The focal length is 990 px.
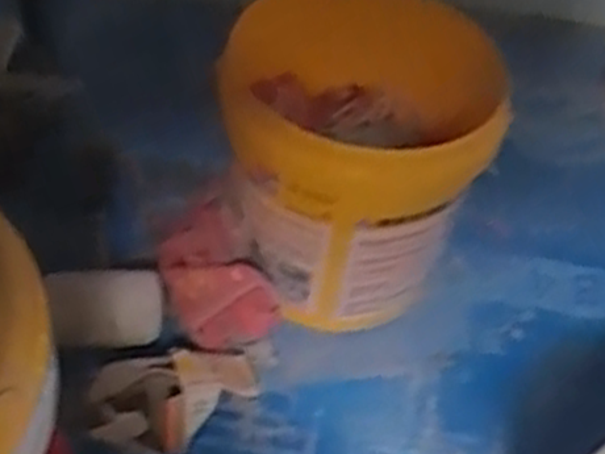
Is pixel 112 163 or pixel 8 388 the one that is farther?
pixel 112 163

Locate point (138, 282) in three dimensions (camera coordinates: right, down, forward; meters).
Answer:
(-0.144, 0.049, 0.869)

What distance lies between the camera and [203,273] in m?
0.890

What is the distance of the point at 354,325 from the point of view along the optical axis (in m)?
0.931

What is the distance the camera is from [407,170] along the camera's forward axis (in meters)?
0.796

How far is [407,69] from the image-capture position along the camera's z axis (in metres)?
1.016

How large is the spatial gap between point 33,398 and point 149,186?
0.565 metres

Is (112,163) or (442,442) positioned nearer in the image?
(442,442)

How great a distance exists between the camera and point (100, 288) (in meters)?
0.861

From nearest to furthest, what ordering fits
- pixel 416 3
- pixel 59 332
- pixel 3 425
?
1. pixel 3 425
2. pixel 59 332
3. pixel 416 3

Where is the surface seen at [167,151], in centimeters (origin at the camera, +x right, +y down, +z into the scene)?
(-14.9, -8.3, 109.9)

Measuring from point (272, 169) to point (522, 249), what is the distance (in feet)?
1.154

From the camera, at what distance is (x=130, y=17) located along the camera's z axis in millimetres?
1207

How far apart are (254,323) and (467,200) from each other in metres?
0.299

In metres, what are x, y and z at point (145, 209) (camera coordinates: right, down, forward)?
(-0.165, -0.018, 1.040)

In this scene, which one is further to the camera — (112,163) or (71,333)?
(112,163)

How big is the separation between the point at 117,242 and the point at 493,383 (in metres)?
0.421

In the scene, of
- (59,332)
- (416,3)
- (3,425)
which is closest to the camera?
(3,425)

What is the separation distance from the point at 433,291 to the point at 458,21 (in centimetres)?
27.1

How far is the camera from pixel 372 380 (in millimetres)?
915

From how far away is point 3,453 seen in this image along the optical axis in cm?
45.3

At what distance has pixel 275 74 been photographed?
0.945 m

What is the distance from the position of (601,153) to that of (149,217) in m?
0.530
